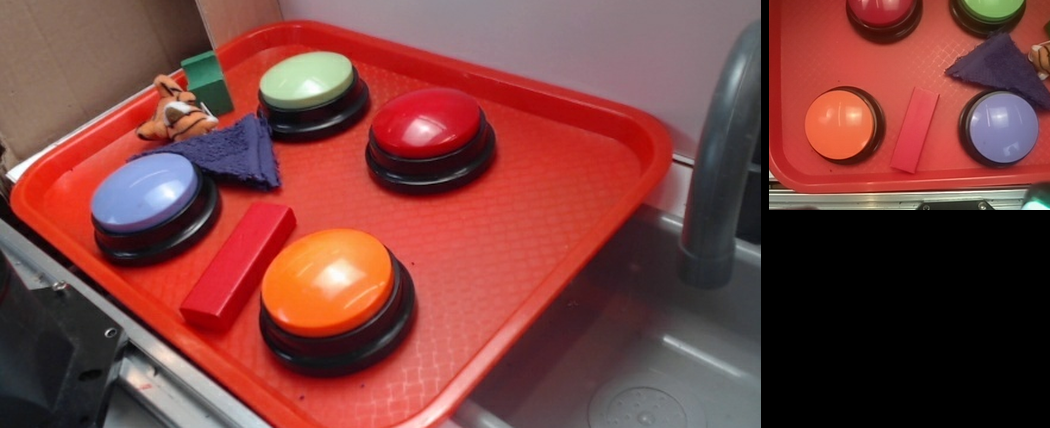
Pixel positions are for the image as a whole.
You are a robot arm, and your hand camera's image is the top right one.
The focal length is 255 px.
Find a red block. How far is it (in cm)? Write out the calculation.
Position in the image: (914, 129)
Endpoints: (901, 170), (926, 90)
Apparent span = √((926 - 901)² + (170 - 90)²) = 84 px
Physical span ≈ 9.2 cm
Depth = focal length · physical span / apparent span = 255 · 9.2 / 84 = 27.9 cm
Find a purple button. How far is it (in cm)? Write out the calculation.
Position in the image: (1003, 126)
Endpoints: (960, 128), (1038, 128)
Apparent span = 1038 - 960 = 78 px
Physical span ≈ 8.1 cm
Depth = focal length · physical span / apparent span = 255 · 8.1 / 78 = 26.5 cm
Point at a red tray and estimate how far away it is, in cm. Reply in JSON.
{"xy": [783, 83], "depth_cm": 28.9}
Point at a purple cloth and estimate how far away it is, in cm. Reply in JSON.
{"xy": [1003, 69], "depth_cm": 28.0}
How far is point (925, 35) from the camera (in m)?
0.296
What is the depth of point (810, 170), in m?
0.285
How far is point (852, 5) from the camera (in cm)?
27.0
